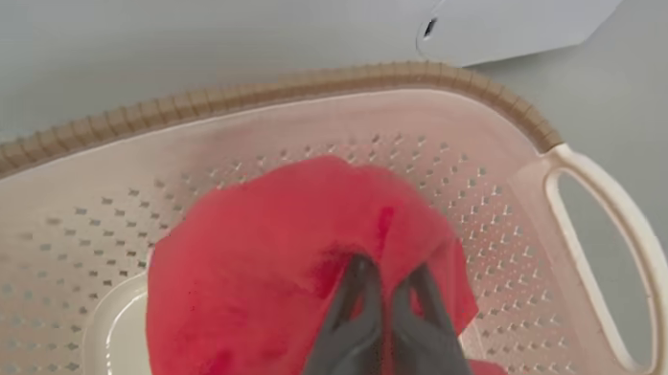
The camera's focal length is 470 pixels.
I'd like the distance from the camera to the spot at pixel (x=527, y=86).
About 394 mm
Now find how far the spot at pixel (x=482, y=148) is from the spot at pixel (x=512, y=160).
About 18 mm
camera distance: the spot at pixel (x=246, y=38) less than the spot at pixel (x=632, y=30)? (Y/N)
Y
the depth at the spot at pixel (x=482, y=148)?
About 245 mm
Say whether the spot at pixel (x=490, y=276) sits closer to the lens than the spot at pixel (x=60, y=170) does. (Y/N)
N
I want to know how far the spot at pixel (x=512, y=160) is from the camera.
About 233 mm
